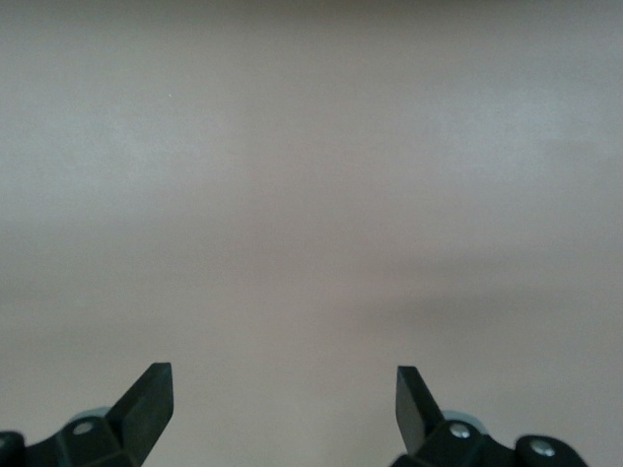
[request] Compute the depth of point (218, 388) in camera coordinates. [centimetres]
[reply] ~62.6 cm
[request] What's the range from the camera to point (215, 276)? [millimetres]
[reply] ~601 mm
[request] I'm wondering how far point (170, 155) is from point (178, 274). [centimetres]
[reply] ~18.4 cm
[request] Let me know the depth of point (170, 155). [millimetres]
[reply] ~571 mm
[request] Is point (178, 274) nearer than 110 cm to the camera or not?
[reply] yes
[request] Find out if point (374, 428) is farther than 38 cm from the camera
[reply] yes
